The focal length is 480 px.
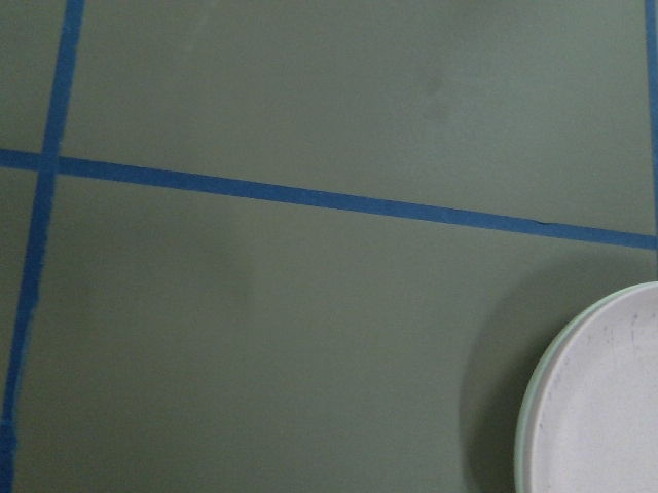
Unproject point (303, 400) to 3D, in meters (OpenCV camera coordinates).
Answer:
(-0.015, 0.088, 0.278)

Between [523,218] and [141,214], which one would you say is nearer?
[141,214]

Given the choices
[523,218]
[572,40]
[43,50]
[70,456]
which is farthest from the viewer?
[572,40]

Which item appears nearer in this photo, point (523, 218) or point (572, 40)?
point (523, 218)

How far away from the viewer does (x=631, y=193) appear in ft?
1.10

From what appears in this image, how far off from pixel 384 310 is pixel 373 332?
0.01 metres

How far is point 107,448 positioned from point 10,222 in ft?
0.44

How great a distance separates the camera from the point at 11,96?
0.27 meters

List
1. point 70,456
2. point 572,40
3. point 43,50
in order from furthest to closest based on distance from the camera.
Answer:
point 572,40 > point 43,50 > point 70,456

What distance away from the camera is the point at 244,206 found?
0.28 meters

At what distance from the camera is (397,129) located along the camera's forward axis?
12.21 inches

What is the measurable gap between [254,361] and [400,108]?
7.25 inches

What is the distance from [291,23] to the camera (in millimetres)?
305

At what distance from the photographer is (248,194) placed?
28.7cm

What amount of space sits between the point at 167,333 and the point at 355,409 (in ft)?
0.38

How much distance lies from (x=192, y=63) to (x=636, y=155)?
12.23 inches

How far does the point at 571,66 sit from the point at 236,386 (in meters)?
0.32

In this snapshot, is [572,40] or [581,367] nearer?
[581,367]

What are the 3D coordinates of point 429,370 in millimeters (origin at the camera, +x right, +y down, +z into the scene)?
(61, 74, 292)

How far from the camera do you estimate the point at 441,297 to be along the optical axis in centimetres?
30.0

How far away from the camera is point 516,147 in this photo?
0.32 m

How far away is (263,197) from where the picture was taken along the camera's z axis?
0.29 meters

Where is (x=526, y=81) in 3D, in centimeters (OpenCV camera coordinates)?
(13.7, -11.7, 33.2)
